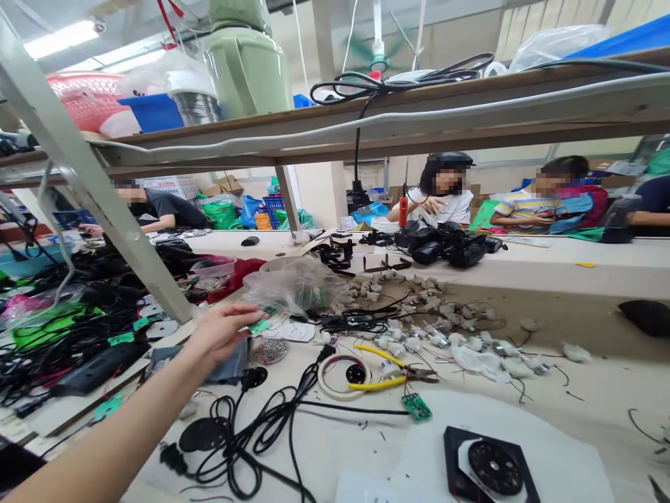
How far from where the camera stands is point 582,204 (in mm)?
1654

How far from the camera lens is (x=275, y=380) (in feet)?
1.324

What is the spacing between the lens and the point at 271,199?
267.0cm

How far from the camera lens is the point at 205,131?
0.296m

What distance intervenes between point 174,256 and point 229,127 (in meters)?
0.925

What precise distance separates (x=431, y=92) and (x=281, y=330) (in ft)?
1.912

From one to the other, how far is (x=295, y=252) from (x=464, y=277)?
26.92 inches

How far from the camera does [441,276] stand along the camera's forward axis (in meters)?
0.699

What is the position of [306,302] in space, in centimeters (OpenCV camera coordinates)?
(-7.2, 17.3, 56.5)

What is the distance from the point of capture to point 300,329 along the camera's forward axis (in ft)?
1.674

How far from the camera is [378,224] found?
5.581ft

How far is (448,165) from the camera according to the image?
1093 millimetres

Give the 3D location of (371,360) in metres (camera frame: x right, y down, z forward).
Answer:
(0.068, 0.267, 0.412)

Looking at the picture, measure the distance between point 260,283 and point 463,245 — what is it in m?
0.681

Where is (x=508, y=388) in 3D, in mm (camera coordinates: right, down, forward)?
(284, 298, 363)

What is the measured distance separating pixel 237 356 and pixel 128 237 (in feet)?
1.227

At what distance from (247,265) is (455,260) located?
745 mm

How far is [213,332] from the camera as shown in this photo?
0.308 m
